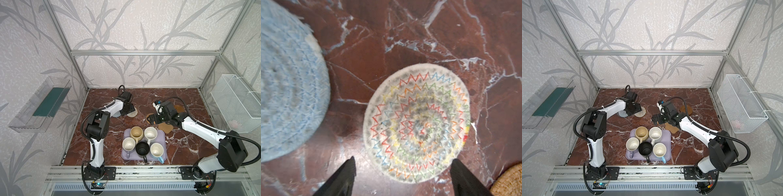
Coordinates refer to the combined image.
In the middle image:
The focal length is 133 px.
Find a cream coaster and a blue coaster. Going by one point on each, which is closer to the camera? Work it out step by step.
Cream coaster: pixel (416, 124), depth ≈ 11.9 cm
Blue coaster: pixel (265, 87), depth ≈ 8.7 cm
Comparison: 8.7 < 11.9
Closer: blue coaster
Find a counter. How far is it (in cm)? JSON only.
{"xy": [501, 34], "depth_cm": 13.4}
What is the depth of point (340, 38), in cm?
9.9
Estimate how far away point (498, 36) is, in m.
0.13
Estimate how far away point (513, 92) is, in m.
0.15
